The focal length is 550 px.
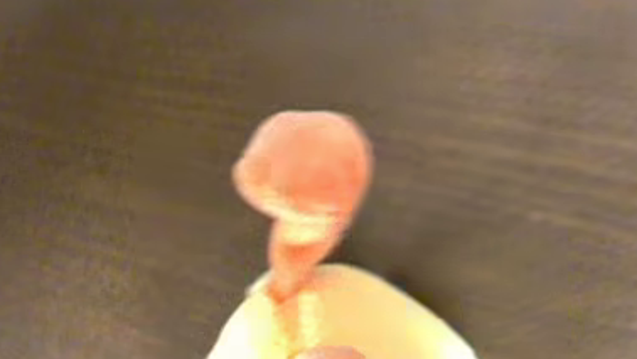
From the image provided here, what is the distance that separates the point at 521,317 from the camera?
17.0 cm

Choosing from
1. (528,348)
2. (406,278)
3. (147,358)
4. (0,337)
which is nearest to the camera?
(528,348)

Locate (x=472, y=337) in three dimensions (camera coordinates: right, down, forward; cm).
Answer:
(5.1, 5.2, 17.4)

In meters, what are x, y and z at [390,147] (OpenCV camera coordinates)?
(0.028, -0.012, 0.208)

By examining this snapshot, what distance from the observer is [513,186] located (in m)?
0.185

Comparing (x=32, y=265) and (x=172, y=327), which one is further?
(x=32, y=265)

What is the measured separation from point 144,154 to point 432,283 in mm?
145

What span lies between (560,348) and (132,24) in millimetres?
246

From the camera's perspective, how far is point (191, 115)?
25.2cm

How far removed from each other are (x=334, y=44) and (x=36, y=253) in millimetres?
168

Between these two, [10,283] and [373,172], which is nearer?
[373,172]

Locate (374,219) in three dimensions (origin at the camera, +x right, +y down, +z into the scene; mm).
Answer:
(21, 15, 201)

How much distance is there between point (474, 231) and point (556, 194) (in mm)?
30

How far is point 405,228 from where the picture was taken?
0.641 feet

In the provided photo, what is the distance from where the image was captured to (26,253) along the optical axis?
0.264 m

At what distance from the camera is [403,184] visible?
7.91 inches

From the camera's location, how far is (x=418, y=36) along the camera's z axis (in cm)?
21.9

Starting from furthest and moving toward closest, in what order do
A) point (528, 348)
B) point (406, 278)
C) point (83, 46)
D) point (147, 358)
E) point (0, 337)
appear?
point (83, 46), point (0, 337), point (147, 358), point (406, 278), point (528, 348)

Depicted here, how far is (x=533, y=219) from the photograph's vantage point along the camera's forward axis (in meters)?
0.179

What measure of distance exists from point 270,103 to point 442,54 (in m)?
0.074

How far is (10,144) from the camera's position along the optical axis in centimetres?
29.3

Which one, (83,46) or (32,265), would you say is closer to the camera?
(32,265)

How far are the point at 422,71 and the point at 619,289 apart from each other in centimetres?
10.6
